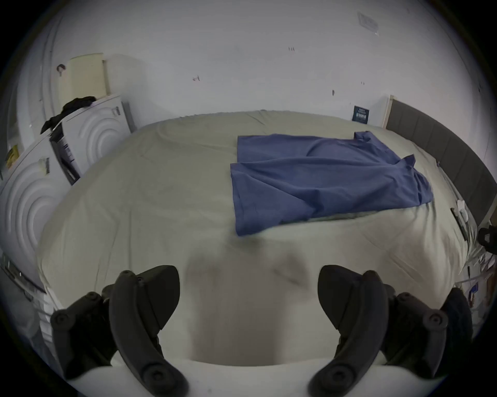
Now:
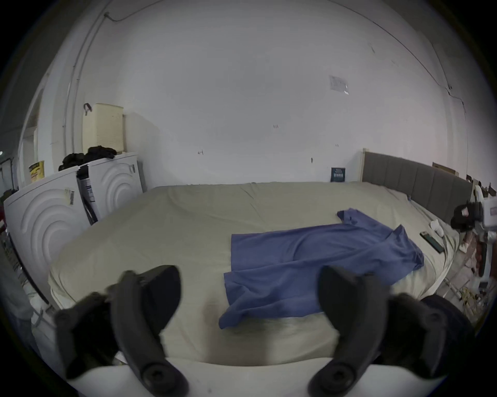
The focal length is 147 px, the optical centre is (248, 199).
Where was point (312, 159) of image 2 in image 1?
[334, 91]
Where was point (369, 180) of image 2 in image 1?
[395, 129]
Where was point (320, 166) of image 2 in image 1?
[341, 102]
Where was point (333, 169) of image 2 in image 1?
[356, 108]
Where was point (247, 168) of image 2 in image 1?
[255, 94]
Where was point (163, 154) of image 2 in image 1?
[151, 87]
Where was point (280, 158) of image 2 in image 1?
[296, 84]
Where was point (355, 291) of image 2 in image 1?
on the gripper
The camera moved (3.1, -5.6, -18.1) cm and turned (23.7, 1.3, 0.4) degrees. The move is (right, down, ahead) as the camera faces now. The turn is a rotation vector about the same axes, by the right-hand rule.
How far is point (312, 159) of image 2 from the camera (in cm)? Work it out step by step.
Match in image 1: (334, 91)
Lens distortion: too large to triangulate
Estimated depth ≈ 122.4 cm
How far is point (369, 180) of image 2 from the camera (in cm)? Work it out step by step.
Match in image 1: (395, 129)
Lens distortion: too large to triangulate
Estimated depth ≈ 107.4 cm
